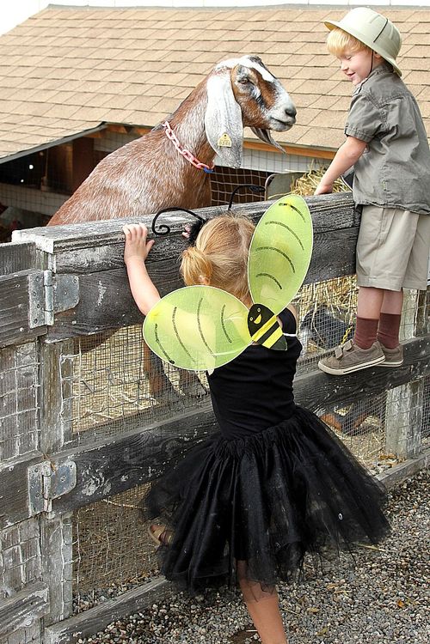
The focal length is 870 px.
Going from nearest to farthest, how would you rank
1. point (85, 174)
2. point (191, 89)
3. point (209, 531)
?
1. point (209, 531)
2. point (191, 89)
3. point (85, 174)

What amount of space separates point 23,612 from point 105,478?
0.47 meters

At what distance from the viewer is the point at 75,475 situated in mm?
2660

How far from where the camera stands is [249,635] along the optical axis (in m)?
2.99

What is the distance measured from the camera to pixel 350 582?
3.34 m

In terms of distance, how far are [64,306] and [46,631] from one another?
107 cm

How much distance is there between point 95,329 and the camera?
2607mm

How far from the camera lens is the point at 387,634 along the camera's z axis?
9.95 ft

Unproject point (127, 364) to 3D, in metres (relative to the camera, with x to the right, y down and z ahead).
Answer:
(-0.30, 0.15, 2.99)

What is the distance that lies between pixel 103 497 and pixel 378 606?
1154mm

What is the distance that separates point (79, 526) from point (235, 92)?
1.91 metres

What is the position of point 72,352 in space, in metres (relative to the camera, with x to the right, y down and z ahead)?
(-0.43, 0.09, 2.62)

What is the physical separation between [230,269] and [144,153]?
1.33 m

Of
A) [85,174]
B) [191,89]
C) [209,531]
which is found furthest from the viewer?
[85,174]

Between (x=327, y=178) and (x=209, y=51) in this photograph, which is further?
(x=209, y=51)

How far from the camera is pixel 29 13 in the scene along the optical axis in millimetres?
9398

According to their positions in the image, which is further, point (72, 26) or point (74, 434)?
point (72, 26)

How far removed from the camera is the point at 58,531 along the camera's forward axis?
270 centimetres

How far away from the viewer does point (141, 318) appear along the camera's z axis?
274 cm

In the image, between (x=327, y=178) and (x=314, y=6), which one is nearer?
(x=327, y=178)

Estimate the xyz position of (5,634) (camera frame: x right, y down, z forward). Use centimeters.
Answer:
(-63, 94, 259)

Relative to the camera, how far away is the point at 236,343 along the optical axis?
8.14 ft

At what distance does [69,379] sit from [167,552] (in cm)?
60
